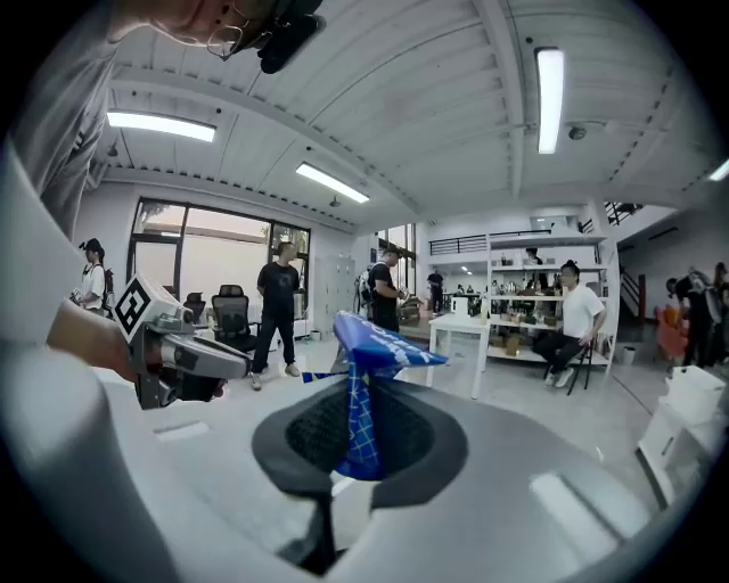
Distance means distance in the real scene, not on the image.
Query: need distance point (326, 337) to point (436, 255)
Result: 4.54 meters
Query: depth of point (436, 255)
Result: 5.71 meters
Query: Which is the closer of the two, point (304, 181) or point (271, 256)?
Result: Point (304, 181)
Query: Could you estimate how far point (248, 257) is from the camera?
Result: 3.03 meters
Query: Looking at this photo, would you say point (326, 337) is nearer to the camera than point (317, 189)? Yes or no?
Result: No
Query: Compute the depth of point (508, 219) in camera coordinates.
Result: 5.07 meters
